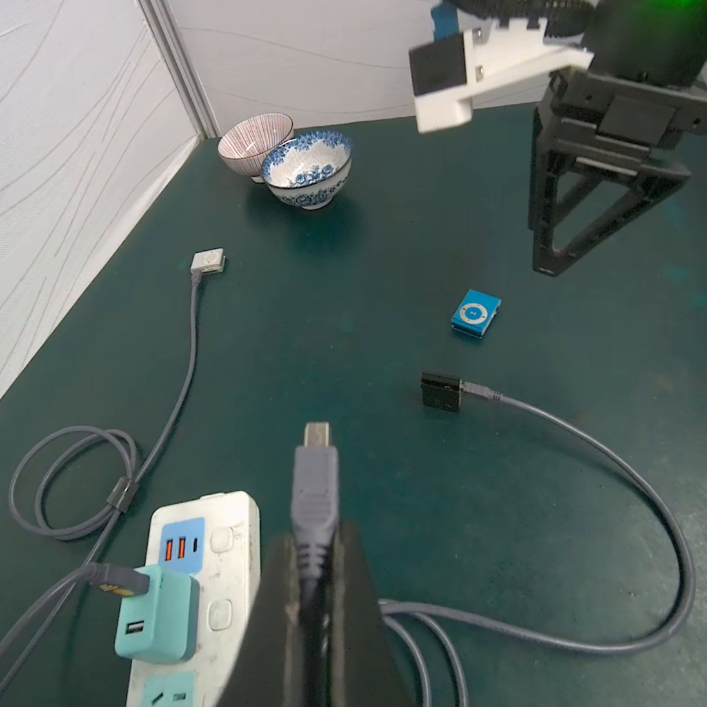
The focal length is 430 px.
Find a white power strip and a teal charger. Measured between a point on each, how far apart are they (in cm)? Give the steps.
White power strip: at (219, 543), depth ~ 29.9 cm
Teal charger: at (157, 617), depth ~ 23.7 cm
Difference in the image plane ~ 2.4 cm
Depth difference = 29.9 - 23.7 = 6.2 cm
Total distance = sqrt(difference in the image plane**2 + depth difference**2) = sqrt(2.4**2 + 6.2**2) = 6.6 cm
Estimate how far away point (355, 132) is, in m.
0.66
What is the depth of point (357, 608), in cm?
7.2
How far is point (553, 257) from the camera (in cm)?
27.3
